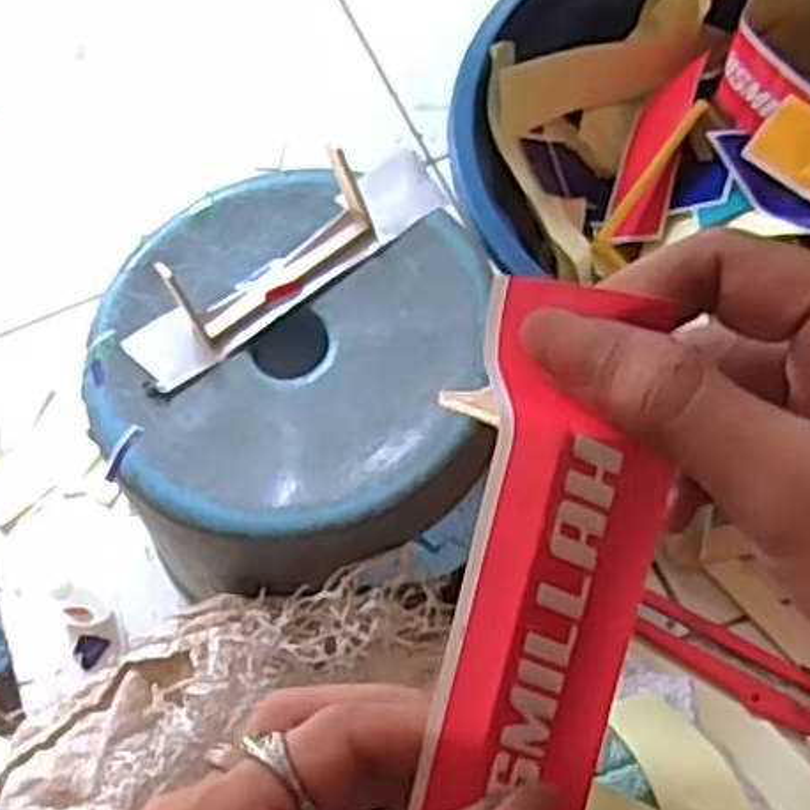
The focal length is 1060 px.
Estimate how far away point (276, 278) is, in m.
0.551
